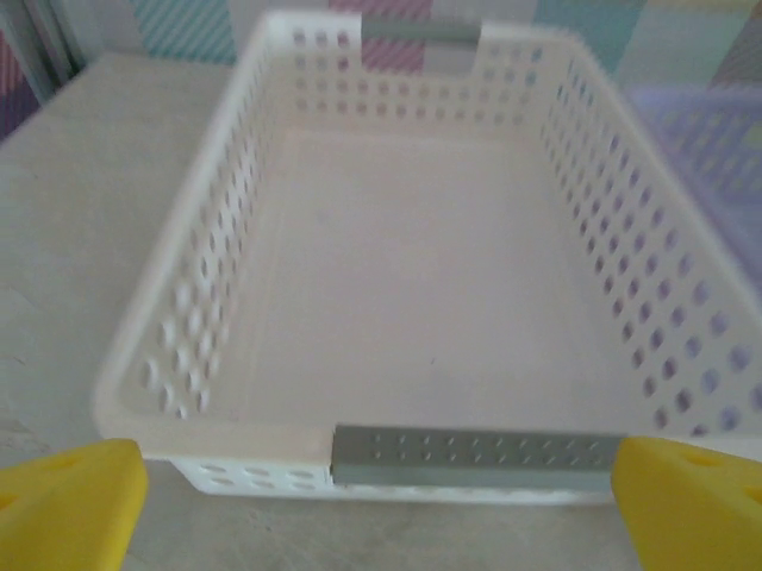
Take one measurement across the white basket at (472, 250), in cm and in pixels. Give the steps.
Real size ≈ 20.7 cm
Edges: (154, 250), (734, 267)
Size in the image = √((734 - 154)² + (267 - 250)²) = 580 px
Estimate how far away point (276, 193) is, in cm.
30.0
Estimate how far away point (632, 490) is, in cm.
8.8
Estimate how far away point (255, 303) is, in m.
0.242
